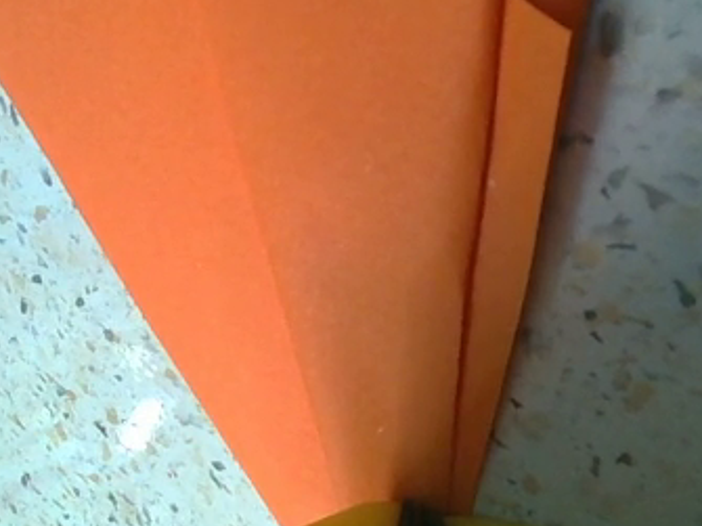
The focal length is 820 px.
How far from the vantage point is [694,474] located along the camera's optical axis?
0.225ft

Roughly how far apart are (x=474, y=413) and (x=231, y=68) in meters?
0.041

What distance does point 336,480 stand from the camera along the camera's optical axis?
0.317 feet

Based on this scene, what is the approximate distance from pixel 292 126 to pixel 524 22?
2.6 cm

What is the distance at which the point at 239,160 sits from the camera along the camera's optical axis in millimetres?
86

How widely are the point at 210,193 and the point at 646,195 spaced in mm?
49

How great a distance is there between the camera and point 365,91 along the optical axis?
71 mm

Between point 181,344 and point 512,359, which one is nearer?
point 512,359

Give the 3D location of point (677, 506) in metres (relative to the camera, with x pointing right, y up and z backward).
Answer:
(0.029, -0.022, -0.071)

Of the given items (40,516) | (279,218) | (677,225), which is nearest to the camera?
(677,225)

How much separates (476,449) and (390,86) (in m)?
0.037

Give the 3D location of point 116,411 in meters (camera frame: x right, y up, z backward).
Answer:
(-0.035, -0.022, -0.126)

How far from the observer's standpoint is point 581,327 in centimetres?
7.0

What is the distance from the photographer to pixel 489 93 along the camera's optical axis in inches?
2.53

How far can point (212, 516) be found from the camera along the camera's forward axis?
0.120 m

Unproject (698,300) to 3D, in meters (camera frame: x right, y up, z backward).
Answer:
(0.027, -0.003, -0.062)

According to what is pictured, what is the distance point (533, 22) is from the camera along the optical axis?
0.199ft

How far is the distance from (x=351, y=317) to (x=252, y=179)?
0.017 m

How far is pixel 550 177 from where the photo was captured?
6.6 cm

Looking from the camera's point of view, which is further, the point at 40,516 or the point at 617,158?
the point at 40,516

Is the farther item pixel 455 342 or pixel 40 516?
pixel 40 516

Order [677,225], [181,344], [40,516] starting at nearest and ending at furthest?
[677,225] → [181,344] → [40,516]

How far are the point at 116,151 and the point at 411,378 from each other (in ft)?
0.151
